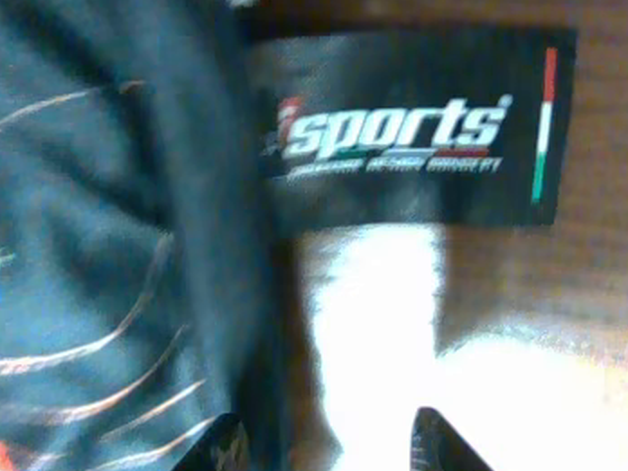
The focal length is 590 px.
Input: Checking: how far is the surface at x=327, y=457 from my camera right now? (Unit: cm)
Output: about 11.8 centimeters
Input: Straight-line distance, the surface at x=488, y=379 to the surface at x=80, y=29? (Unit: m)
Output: about 0.087 meters
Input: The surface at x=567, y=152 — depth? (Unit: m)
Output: about 0.085 meters
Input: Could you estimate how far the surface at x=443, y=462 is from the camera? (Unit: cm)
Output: about 7.7 centimeters
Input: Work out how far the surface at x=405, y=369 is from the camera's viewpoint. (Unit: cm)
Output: about 10.6 centimeters
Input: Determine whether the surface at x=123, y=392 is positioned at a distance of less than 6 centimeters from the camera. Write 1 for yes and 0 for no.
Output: 0
